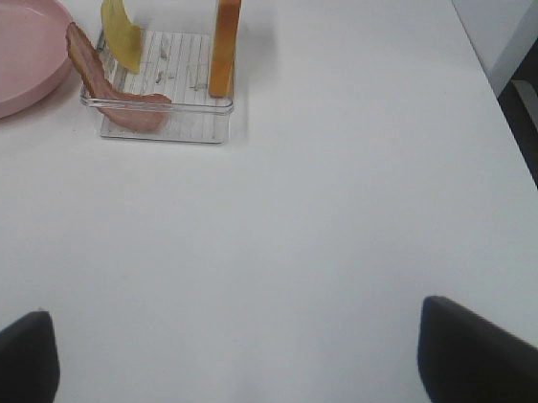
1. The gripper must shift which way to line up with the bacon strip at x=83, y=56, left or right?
Left.
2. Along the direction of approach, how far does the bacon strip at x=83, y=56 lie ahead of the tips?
13.1 in.
